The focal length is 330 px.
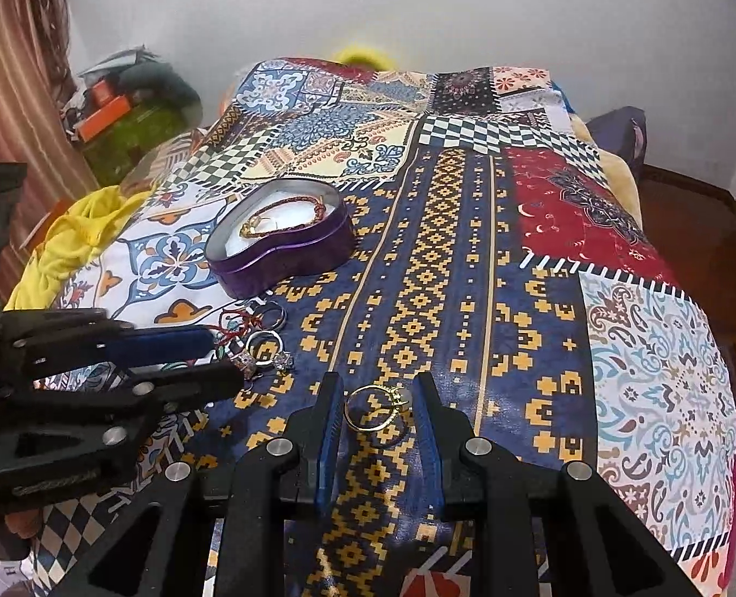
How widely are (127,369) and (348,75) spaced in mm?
744

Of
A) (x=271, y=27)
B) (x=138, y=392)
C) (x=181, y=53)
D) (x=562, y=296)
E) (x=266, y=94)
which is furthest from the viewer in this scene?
(x=181, y=53)

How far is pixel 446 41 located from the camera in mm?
1032

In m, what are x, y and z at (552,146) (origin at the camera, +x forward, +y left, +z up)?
(0.337, -0.226, 0.188)

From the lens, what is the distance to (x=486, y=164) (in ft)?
0.856

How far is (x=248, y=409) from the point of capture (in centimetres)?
15.5

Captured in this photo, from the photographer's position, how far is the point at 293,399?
15.5 cm

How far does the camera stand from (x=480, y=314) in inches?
6.29

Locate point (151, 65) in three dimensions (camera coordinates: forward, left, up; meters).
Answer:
(1.100, 1.085, 1.166)

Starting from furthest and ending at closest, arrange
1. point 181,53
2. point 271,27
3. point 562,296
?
point 181,53, point 271,27, point 562,296

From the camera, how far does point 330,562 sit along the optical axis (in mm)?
96

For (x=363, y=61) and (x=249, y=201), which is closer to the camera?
(x=249, y=201)

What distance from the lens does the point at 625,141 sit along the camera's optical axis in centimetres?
89.0

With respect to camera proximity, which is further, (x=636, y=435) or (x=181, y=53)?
(x=181, y=53)

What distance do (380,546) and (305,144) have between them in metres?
0.357

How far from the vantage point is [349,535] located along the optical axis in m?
0.104

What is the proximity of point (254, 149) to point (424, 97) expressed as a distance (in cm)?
45.8

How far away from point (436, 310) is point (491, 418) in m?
0.064

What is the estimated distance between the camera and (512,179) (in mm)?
237

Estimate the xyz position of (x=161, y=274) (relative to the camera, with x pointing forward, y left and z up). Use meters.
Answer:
(0.238, 0.169, 0.020)

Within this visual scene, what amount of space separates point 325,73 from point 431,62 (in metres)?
0.781

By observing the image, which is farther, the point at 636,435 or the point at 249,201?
the point at 249,201

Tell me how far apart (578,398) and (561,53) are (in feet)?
4.838
